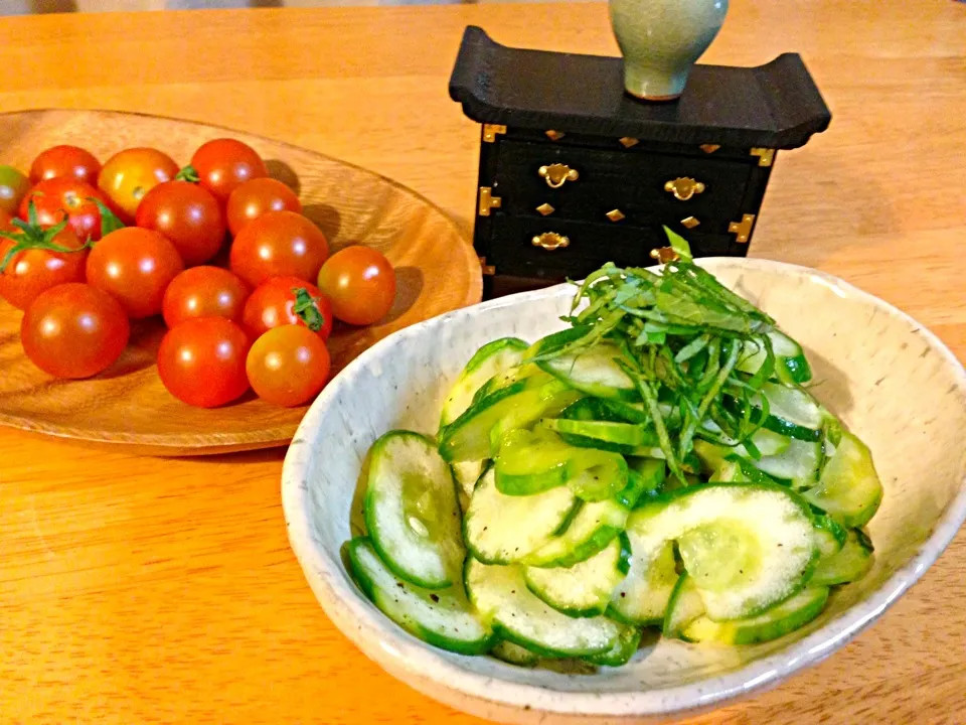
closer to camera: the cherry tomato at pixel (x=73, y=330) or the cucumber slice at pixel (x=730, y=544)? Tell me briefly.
The cucumber slice, I think.
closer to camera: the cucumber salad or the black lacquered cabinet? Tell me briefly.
The cucumber salad, I think.
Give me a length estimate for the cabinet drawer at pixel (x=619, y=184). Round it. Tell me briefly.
Around 3 in long.
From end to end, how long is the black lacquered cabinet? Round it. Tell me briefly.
About 4 in.
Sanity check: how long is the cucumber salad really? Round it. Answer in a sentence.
I make the cucumber salad about 4 in.
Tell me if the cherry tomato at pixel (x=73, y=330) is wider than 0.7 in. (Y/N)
Y
